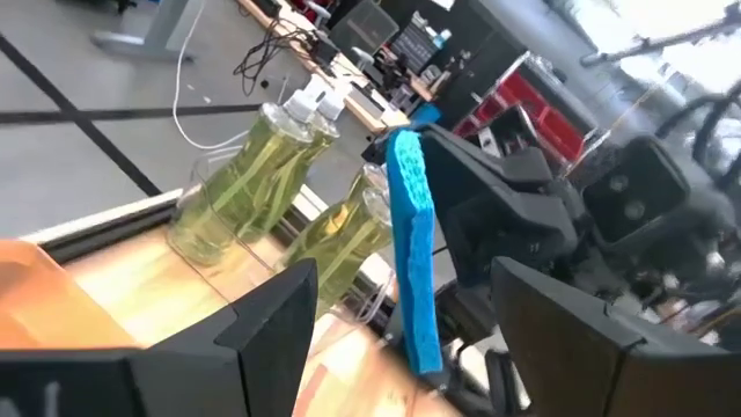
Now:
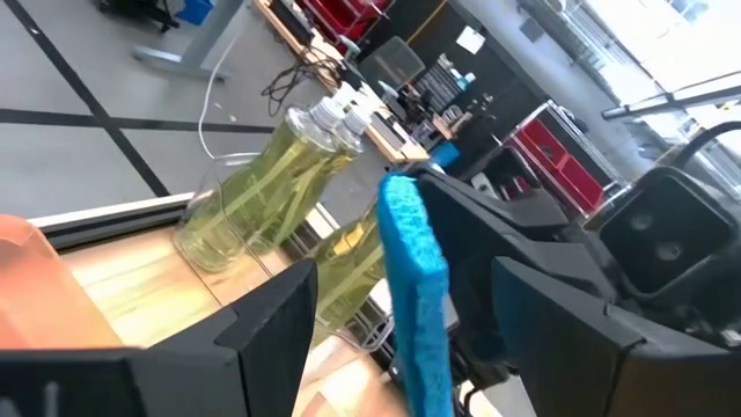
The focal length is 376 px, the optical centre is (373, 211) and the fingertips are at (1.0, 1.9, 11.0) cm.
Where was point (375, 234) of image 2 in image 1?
[359, 214]
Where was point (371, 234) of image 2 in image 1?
[355, 215]
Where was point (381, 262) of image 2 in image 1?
[369, 238]
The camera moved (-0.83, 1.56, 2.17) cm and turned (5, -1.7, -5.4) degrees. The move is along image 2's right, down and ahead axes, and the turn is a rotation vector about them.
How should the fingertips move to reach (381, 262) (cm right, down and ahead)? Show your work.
Match in image 1: (369, 238)
Lens distortion: small
Without the rotation = (369, 238) rotated by (-5, 1.7, 5.4) degrees = (376, 271)
Disparity in y = 271 - 262 = 9 px, too small to triangulate
Depth ≈ 36.8 cm
Right of the camera = (x - centre x) * depth / focal length = (381 - 373) * 36.8 / 376 = 0.8 cm
Down from the camera = (y - centre y) * depth / focal length = (262 - 211) * 36.8 / 376 = 5.0 cm
From the fingertips = (right, down, depth) - fingertips = (0.8, 5.0, 36.8) - (1.0, 1.9, 11.0) = (-0.2, 3.1, 25.8) cm
Between the fingers? no
